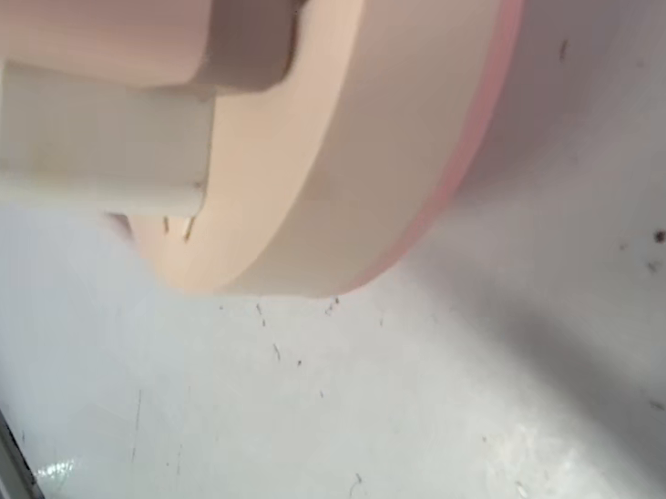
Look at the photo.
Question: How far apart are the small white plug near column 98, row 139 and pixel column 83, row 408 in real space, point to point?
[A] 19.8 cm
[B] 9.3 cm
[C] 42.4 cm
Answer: A

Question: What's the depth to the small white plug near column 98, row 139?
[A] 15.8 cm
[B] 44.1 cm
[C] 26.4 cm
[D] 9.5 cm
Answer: D

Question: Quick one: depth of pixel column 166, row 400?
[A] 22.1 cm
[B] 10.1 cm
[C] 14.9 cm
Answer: A

